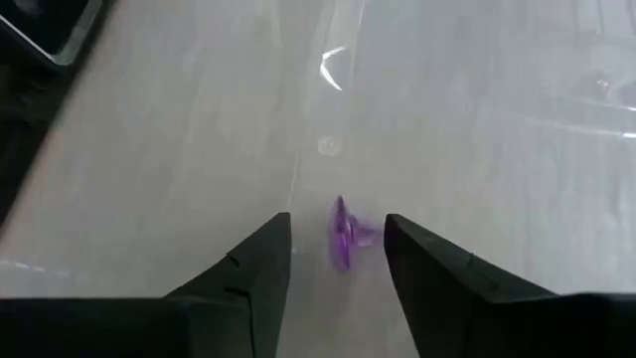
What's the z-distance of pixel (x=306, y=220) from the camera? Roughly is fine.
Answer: Pixel (x=306, y=220) has a depth from the camera of 0.12 m.
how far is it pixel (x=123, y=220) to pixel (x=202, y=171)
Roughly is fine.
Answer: Pixel (x=123, y=220) and pixel (x=202, y=171) are 0.03 m apart.
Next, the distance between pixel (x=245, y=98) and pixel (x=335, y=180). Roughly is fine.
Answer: The distance of pixel (x=245, y=98) from pixel (x=335, y=180) is about 0.05 m.
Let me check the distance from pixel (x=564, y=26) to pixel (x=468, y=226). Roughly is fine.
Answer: The Euclidean distance from pixel (x=564, y=26) to pixel (x=468, y=226) measures 0.12 m.
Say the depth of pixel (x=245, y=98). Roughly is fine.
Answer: In camera coordinates, pixel (x=245, y=98) has a depth of 0.13 m.
